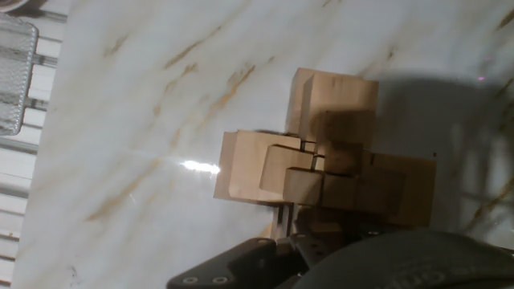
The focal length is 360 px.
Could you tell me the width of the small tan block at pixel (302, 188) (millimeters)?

22 mm

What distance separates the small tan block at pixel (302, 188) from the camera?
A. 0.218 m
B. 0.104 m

A

